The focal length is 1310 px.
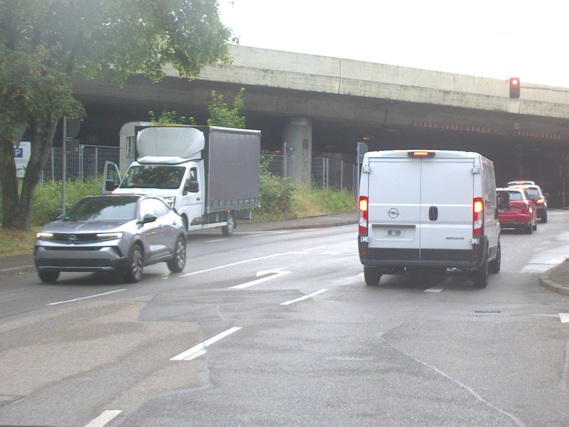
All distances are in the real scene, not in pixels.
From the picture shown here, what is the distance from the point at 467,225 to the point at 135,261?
234 inches

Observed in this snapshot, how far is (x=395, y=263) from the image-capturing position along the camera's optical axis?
20566 millimetres

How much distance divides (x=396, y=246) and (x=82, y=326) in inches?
264

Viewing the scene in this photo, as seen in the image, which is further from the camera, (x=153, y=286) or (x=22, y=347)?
(x=153, y=286)

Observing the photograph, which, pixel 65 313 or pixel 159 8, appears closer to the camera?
pixel 65 313

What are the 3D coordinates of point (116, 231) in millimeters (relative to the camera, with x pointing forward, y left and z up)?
(22749, 2927, -310)

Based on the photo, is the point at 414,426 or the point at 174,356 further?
the point at 174,356

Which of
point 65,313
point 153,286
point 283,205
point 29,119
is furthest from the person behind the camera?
point 283,205

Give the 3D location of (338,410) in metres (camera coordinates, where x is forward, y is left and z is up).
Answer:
(9.49, -0.39, -1.42)

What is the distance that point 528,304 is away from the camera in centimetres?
1862

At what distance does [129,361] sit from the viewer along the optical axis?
12291 mm

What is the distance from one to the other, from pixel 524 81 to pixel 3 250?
3926 centimetres

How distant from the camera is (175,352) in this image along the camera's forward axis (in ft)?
43.3

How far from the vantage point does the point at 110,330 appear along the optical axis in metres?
14.9

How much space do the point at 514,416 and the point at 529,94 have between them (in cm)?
5504

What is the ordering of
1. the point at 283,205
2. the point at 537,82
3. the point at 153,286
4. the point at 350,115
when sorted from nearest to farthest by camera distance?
1. the point at 153,286
2. the point at 283,205
3. the point at 350,115
4. the point at 537,82

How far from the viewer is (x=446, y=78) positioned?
2663 inches

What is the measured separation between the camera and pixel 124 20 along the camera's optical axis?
1232 inches

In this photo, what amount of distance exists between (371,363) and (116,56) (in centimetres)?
2514

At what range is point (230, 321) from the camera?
52.2ft

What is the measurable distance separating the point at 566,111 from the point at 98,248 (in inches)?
2136

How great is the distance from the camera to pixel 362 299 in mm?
19362

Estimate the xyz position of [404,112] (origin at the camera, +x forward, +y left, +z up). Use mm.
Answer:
(69470, -6372, 5347)
